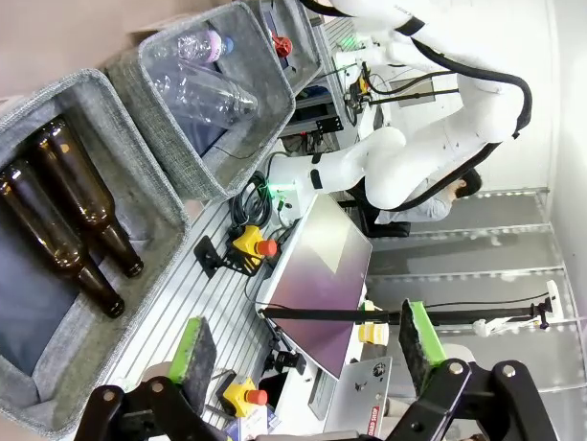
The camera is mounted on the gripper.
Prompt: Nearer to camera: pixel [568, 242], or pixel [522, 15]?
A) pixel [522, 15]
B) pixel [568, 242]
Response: A

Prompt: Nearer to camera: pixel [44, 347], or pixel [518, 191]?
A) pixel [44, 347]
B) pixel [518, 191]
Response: A

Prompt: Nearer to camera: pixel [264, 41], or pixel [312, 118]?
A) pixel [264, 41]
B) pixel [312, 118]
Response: A

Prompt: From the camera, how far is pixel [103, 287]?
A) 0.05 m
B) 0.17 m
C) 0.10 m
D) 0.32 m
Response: D

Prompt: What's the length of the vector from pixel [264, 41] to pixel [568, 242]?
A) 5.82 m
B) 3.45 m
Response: B

